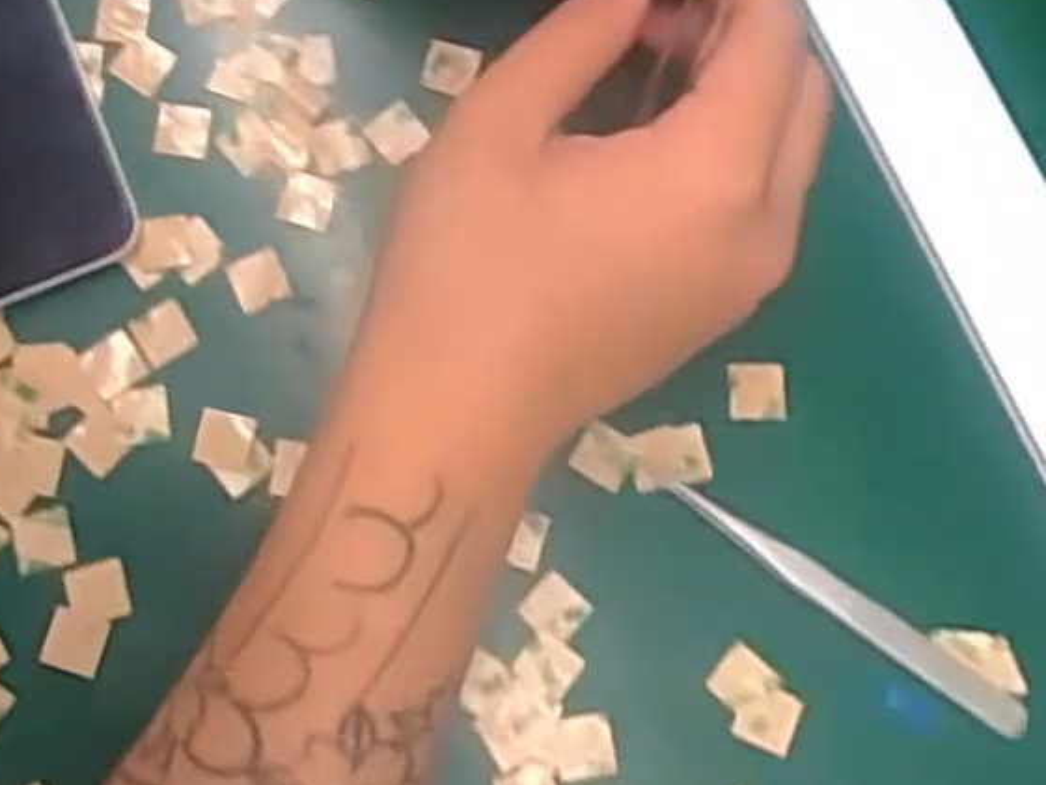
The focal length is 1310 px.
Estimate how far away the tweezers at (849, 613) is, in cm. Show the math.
Edge pixels: (677, 484), (1026, 731)
Actual span across the line of sight ≈ 11.4 cm
Apparent span = √((1026 - 677)² + (731 - 484)²) = 428 px
Depth = focal length · actual span / apparent span = 1310 · 11.4 / 428 = 34.9 cm
